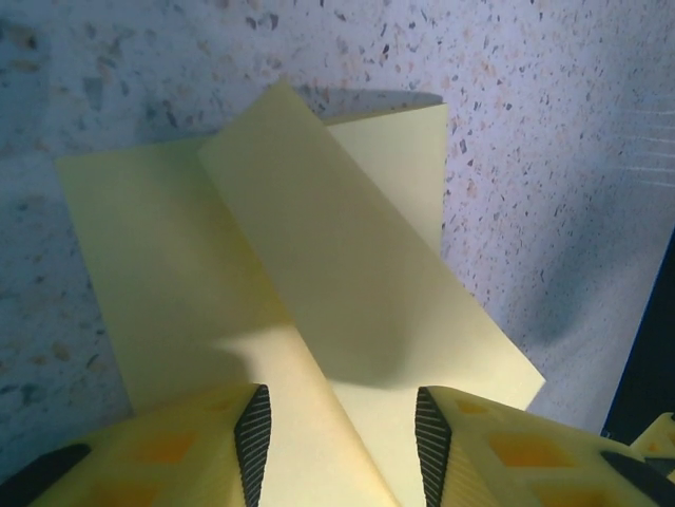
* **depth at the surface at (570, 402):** 347 mm
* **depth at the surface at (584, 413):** 416 mm
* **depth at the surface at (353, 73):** 89 mm
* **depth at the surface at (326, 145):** 80 mm
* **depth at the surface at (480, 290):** 164 mm
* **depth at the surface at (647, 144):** 280 mm
